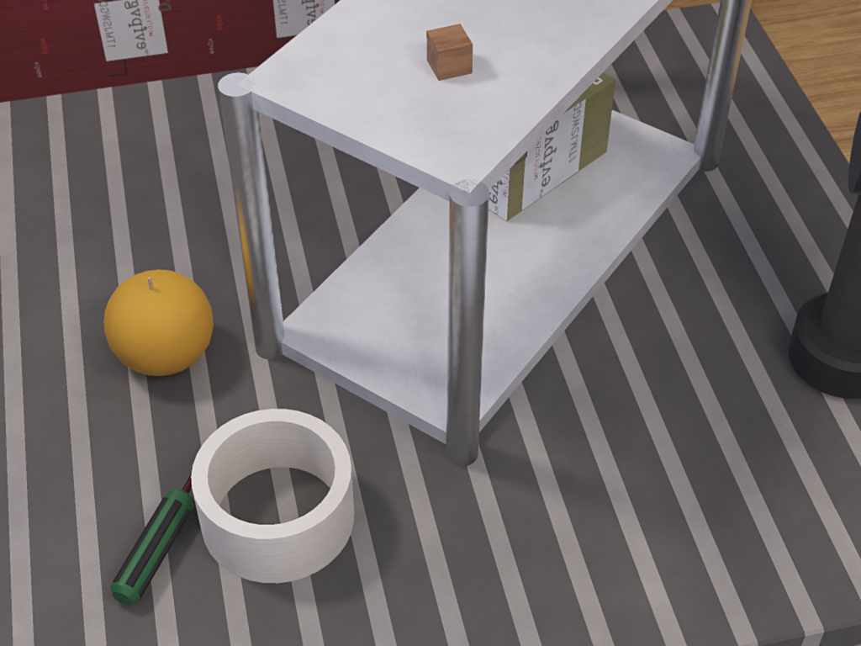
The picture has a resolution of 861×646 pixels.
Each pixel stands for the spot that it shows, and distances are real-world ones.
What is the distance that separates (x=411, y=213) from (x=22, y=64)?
0.522 meters

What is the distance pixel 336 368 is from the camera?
0.934 metres

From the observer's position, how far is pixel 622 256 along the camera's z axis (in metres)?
1.015

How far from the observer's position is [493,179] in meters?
0.752

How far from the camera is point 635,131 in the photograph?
109.4 centimetres

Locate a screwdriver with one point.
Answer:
[152, 545]

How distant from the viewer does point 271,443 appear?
2.876 ft

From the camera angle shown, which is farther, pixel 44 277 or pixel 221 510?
pixel 44 277

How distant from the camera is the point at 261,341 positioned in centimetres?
94.3

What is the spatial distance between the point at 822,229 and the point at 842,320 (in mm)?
156

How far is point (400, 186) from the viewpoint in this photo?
1071mm

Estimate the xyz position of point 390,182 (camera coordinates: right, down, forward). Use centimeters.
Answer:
(-3.1, -10.8, 107.5)

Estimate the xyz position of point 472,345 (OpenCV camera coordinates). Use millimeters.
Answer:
(24, 13, 809)

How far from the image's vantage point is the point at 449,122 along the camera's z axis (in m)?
0.771

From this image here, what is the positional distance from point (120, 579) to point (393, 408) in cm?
20.8

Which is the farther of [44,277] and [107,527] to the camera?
[44,277]

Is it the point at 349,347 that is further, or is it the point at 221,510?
the point at 349,347

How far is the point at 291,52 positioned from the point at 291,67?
14mm
